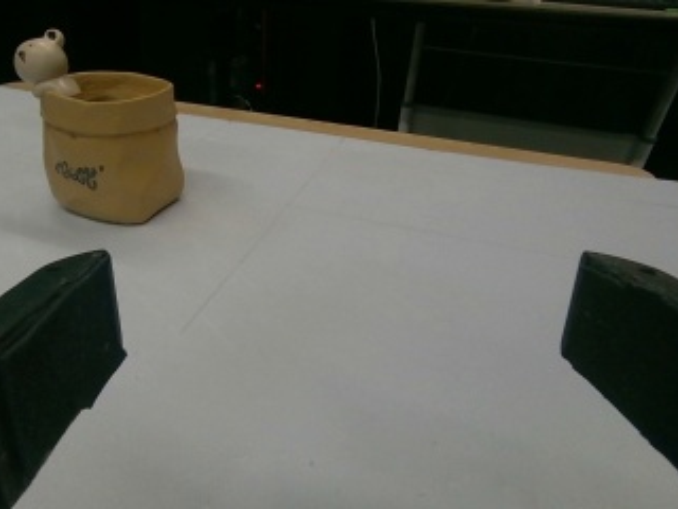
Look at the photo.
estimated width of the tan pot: 7.9 cm
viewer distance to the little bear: 25.0 cm
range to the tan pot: 26.0 cm
